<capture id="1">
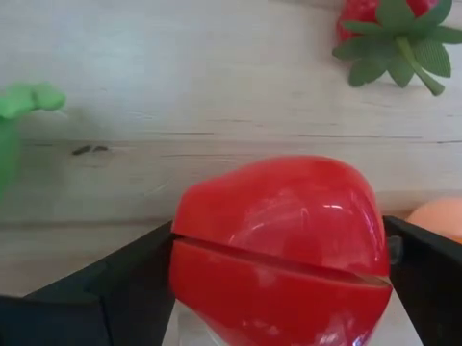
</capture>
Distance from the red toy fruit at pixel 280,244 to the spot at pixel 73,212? 7.2 centimeters
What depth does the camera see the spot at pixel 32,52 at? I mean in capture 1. 10.1 centimeters
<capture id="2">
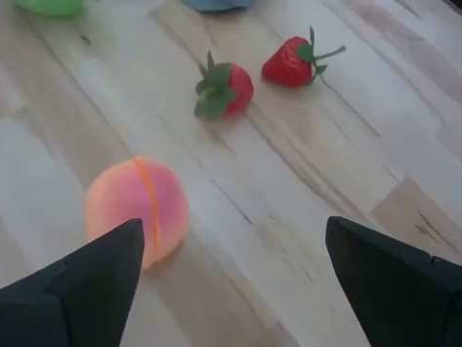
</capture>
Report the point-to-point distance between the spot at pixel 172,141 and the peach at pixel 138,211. 7.5 centimeters
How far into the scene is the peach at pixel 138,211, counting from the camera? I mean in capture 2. 13.6 centimeters
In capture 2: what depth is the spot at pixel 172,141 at 20.1 centimeters
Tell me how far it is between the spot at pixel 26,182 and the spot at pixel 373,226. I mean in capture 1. 10.4 centimeters
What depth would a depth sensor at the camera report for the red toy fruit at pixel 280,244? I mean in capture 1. 7.3 centimeters
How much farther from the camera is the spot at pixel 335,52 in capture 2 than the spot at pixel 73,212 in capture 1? 15.0 centimeters
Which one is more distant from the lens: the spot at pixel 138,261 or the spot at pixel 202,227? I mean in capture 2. The spot at pixel 202,227
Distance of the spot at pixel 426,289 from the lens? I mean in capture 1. 7.9 centimeters
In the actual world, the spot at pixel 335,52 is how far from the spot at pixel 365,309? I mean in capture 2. 22.2 centimeters
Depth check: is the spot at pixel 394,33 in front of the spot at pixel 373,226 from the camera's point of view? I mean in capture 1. No
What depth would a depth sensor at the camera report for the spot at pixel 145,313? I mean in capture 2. 16.0 centimeters
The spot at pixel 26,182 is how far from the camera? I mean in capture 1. 10.3 centimeters
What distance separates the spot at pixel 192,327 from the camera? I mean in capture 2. 16.1 centimeters
